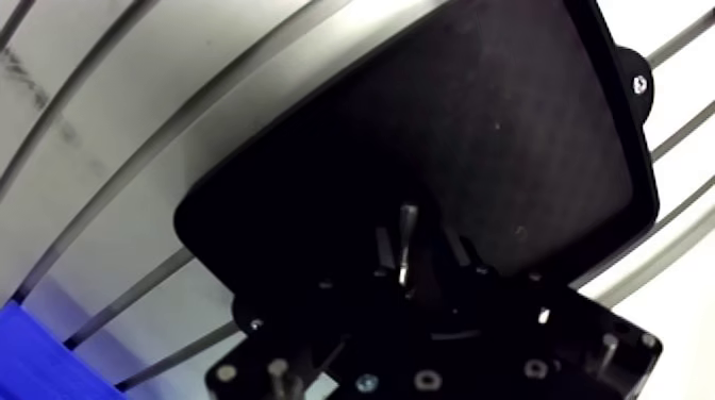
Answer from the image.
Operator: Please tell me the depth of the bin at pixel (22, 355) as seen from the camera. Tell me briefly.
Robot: Roughly 191 mm.
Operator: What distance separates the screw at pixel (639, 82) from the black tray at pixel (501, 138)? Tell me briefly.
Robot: Just about 77 mm.
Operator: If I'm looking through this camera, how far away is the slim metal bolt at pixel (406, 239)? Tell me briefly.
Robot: I'd estimate 173 mm.
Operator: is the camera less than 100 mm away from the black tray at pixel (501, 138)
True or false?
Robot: false
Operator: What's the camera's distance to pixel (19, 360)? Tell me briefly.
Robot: Depth: 187 mm.
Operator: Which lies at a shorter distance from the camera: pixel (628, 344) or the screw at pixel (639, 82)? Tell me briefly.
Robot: That would be pixel (628, 344).
